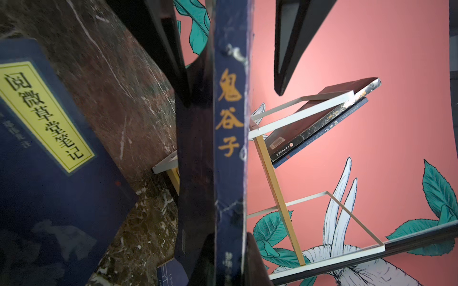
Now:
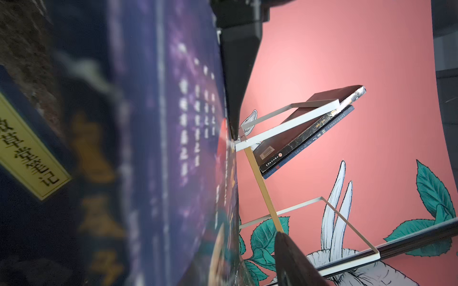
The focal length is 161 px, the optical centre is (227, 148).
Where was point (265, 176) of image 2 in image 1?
[275, 166]
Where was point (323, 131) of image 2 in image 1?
[336, 122]
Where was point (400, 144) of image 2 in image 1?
[408, 142]
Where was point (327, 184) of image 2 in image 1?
[331, 180]
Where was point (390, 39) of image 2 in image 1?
[404, 35]
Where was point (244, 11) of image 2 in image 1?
out of view
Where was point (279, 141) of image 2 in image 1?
[289, 132]
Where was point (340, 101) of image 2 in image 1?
[355, 93]
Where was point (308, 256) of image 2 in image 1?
[309, 250]
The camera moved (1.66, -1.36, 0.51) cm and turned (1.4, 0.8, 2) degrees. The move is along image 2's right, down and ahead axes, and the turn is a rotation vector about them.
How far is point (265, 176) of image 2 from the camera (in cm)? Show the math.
In image 1: (275, 166)
Lens distortion: small
Without the rotation = (275, 166) rotated by (-1.4, -0.8, -2) degrees = (273, 168)
Shift in x = 273 - 265 = 8 px, too small to triangulate
Depth ≈ 28.9 cm
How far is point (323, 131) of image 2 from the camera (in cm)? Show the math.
In image 1: (336, 122)
Lens distortion: small
Without the rotation = (336, 122) rotated by (-1.4, -0.8, -2) degrees = (331, 123)
Shift in x = 331 - 323 = 8 px, too small to triangulate
Depth ≈ 27.2 cm
